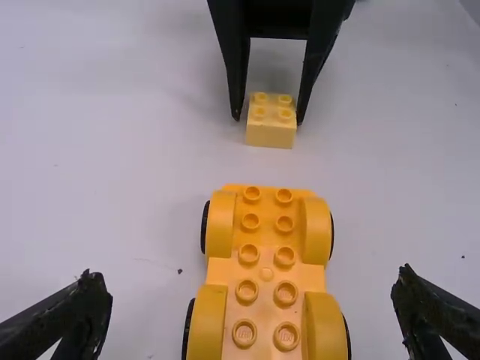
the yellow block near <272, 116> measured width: 0.03m.
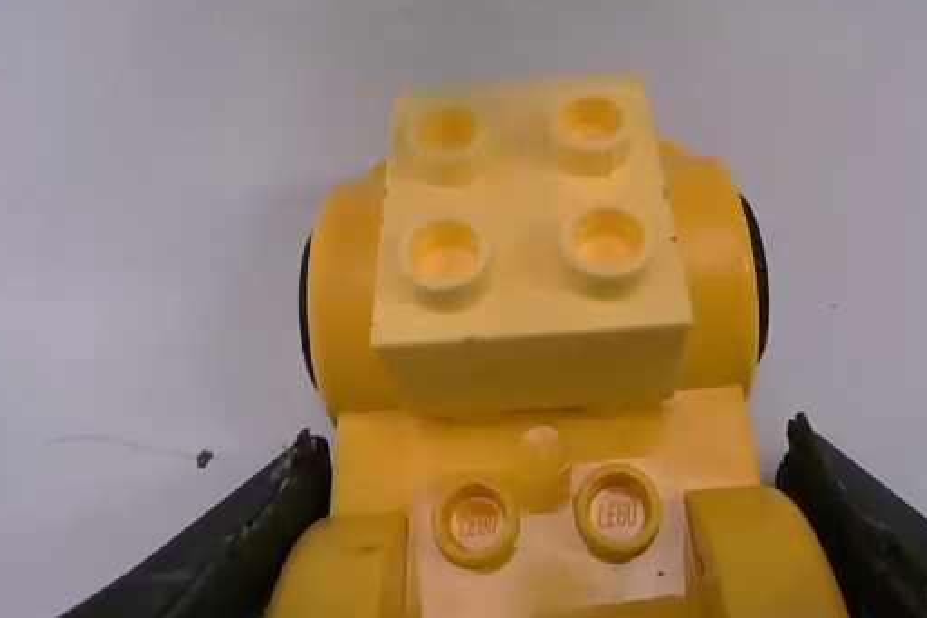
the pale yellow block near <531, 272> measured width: 0.03m.
